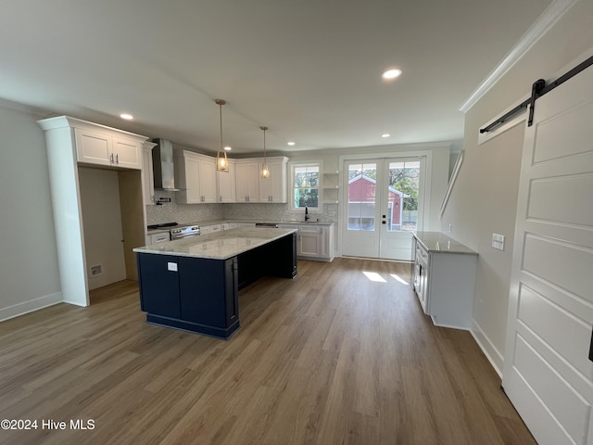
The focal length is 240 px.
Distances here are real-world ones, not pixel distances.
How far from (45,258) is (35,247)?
7.7 inches

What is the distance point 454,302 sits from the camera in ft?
8.61

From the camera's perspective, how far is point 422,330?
2.60 m

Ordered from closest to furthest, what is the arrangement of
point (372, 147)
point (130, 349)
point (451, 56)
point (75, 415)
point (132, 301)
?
1. point (75, 415)
2. point (451, 56)
3. point (130, 349)
4. point (132, 301)
5. point (372, 147)

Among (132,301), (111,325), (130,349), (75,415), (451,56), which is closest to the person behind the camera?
(75,415)

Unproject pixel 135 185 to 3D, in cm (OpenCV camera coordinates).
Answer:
(-271, -62, 396)

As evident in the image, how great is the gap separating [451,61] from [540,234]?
4.93 feet

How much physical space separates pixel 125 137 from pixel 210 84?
2192 mm

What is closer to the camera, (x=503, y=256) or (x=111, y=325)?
(x=503, y=256)

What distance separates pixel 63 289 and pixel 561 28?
18.8ft

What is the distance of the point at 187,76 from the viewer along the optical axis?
7.11 ft

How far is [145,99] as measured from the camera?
2678mm

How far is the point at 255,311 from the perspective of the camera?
304 centimetres

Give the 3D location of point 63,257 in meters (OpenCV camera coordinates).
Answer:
(-3.25, 0.48, 3.29)

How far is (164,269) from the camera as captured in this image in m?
2.59

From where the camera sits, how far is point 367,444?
139cm

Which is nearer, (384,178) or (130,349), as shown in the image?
(130,349)

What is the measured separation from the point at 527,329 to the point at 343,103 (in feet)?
8.67

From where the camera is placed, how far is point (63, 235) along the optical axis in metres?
3.23

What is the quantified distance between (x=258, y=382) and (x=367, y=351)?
1.05 metres

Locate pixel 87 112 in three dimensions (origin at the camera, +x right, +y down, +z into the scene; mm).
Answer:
(-2751, -1446, 3100)

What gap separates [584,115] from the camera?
1.16 meters

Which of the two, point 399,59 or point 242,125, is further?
point 242,125
